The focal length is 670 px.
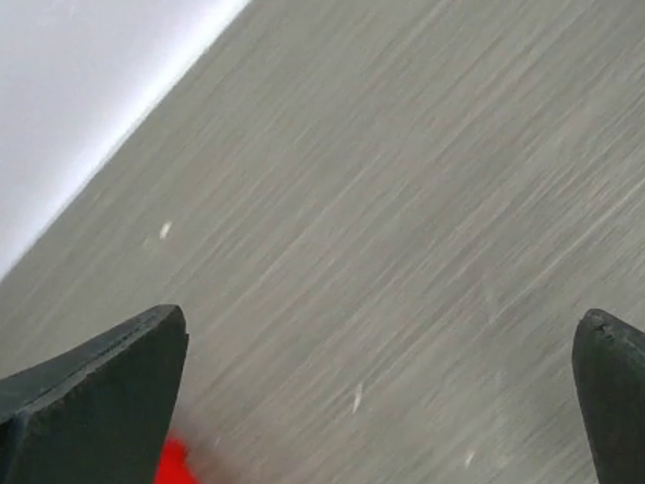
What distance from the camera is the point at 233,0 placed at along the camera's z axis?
1.732 feet

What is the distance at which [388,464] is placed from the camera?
343 mm

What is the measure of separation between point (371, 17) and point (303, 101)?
0.233 ft

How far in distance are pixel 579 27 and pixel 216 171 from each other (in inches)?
10.25

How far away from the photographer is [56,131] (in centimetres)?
55.6

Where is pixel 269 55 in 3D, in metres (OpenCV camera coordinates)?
(-0.037, -0.135, 0.489)

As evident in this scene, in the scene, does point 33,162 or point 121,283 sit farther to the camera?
point 33,162

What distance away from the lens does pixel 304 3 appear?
1.581 ft

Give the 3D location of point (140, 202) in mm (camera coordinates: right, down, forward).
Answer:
(-137, -30, 525)

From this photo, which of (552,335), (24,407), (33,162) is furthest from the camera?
(33,162)

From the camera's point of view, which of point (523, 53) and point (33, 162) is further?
point (33, 162)

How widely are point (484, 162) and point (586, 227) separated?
0.228 feet

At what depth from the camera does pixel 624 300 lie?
0.973 feet

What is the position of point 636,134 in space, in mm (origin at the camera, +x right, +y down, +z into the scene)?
(154, -53, 314)

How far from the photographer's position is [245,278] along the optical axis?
0.438m

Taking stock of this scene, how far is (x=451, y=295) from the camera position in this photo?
1.144ft

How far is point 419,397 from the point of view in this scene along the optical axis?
0.343 metres

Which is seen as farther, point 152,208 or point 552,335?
point 152,208

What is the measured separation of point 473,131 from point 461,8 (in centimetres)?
8.5

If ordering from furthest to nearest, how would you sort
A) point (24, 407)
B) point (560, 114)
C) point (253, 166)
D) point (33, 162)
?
point (33, 162) > point (253, 166) > point (560, 114) > point (24, 407)

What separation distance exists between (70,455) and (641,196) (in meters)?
0.282

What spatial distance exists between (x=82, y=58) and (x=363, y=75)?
22.9 cm

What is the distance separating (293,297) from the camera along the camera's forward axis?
411 mm
